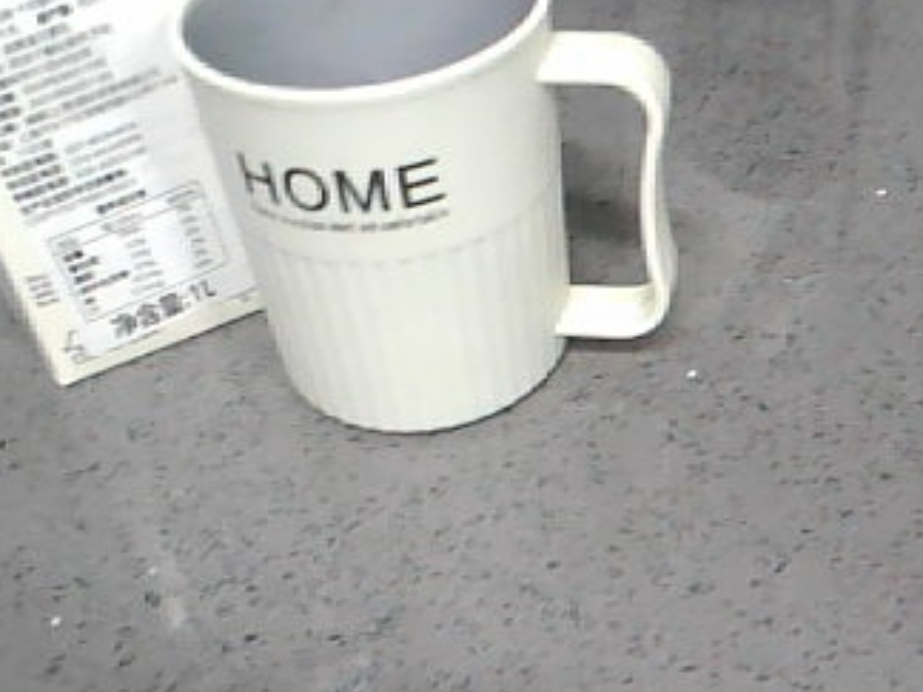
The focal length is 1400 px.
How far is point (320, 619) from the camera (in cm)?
31.3
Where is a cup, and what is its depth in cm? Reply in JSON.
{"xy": [391, 169], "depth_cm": 29.6}
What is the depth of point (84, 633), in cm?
31.3
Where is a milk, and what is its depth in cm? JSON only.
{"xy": [35, 101], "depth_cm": 33.1}
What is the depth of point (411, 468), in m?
0.345
